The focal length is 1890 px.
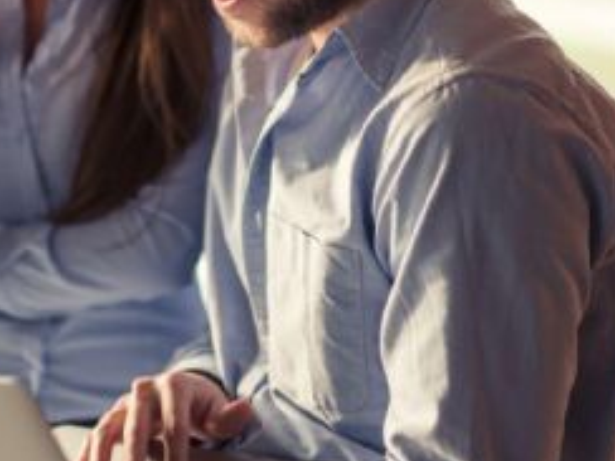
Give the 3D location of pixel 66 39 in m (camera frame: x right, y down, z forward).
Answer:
(-0.26, -0.21, 2.03)

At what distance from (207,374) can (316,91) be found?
1.02 ft

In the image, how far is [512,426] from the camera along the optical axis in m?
1.31

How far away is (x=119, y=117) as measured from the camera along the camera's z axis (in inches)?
77.5

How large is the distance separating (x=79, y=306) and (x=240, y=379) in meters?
0.38

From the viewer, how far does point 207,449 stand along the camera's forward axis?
158 centimetres

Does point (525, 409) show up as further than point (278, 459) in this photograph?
No

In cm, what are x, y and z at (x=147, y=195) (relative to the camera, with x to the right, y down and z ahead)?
(-17, -4, 197)

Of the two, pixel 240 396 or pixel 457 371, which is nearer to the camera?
pixel 457 371

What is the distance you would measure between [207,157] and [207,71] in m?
0.09

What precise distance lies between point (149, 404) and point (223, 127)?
295mm

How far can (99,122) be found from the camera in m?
1.98

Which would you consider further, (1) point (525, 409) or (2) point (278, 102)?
(2) point (278, 102)

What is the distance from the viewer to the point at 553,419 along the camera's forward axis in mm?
1316

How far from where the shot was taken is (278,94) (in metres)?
1.66

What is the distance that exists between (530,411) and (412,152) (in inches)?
7.7

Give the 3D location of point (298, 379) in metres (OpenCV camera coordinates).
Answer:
(-0.01, 0.12, 1.53)

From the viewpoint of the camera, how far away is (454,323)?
129 centimetres

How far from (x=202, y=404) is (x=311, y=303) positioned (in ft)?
0.55

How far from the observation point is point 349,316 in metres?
1.44

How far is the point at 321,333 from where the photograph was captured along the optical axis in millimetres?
1466
